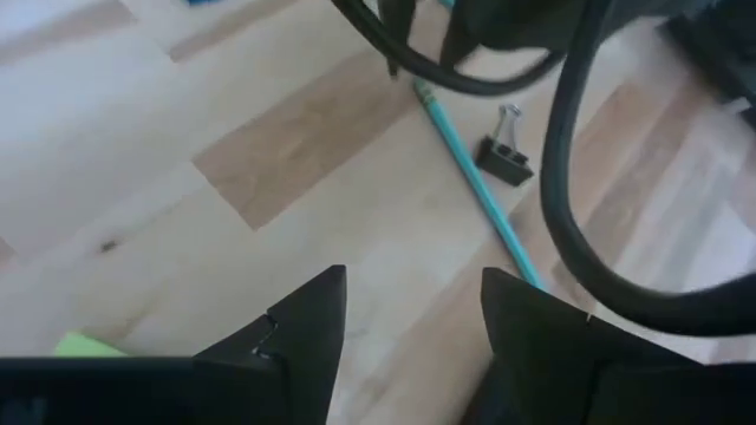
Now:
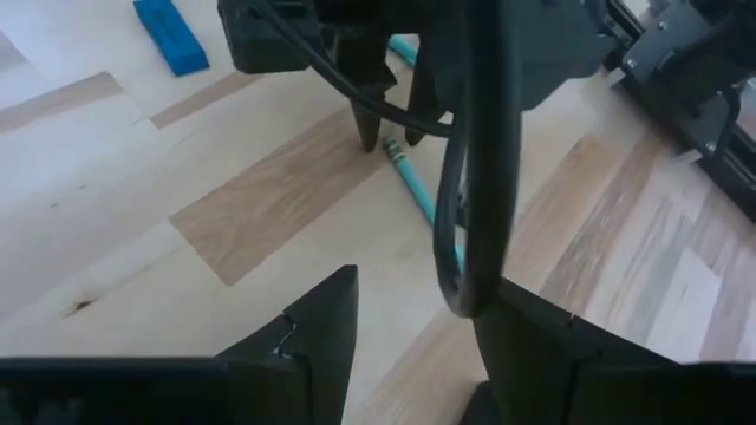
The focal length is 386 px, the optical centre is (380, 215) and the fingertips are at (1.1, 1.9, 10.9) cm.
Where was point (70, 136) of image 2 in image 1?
[83, 68]
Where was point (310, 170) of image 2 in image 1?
[336, 111]
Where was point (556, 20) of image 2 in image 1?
out of view
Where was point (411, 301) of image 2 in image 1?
[437, 250]
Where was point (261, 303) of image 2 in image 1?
[284, 254]
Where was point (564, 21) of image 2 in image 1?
out of view
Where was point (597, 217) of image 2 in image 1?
[633, 170]
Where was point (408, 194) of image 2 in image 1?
[438, 138]
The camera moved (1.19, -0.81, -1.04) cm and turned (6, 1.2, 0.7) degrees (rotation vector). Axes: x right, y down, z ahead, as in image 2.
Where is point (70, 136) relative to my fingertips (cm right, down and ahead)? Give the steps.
In image 1: (83, 68)
Lens distortion: small
Corrected for the turn = (83, 68) rotated by (-6, -1.2, -0.7) degrees = (79, 114)
Shift in y = 114 - 136 = -22 px
Pixels from centre = 114 - 215 = -101 px
Depth = (focal length × move down - pixels from centre × move ahead) / shift = (386 × (-0.81) - (-101) × (-1.04)) / (-22) = (-312.66 - 105.04) / (-22) = -417.7 / (-22) = 19.0 cm
Right of the camera ≈ -15.5 cm
Down from the camera ≈ -4.0 cm
From the fingertips = (right, down, depth) - fingertips = (-15.5, -4.0, 19.0) - (1.1, 1.9, 10.9) = (-16.6, -5.9, 8.1) cm
Would the fingertips close on that exact spot? no
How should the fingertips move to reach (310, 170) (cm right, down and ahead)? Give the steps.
In image 1: (336, 111)
Lens distortion: small
Corrected for the turn = (336, 111) rotated by (-6, -1.2, -0.7) degrees = (328, 154)
Shift in x = 328 - 310 = 18 px
Pixels from centre = 328 - 380 = -52 px
Depth = (focal length × move right - pixels from centre × move ahead) / shift = (386 × 1.19 - (-52) × (-1.04)) / 18 = (459.34 - 54.08) / 18 = 405.26 / 18 = 22.5 cm
Right of the camera = (x - centre x) × depth / focal length = (310 - 380) × 22.5 / 386 = -4.1 cm
Down from the camera = (y - centre y) × depth / focal length = (170 - 215) × 22.5 / 386 = -2.6 cm
From the fingertips = (right, down, depth) - fingertips = (-4.1, -2.6, 22.5) - (1.1, 1.9, 10.9) = (-5.2, -4.5, 11.6) cm
Would the fingertips close on that exact spot? no
